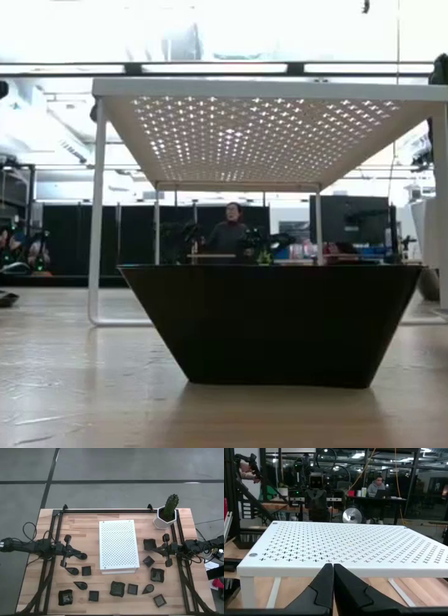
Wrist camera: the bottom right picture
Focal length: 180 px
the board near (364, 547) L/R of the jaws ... right
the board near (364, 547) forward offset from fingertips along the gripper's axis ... 6.2 inches
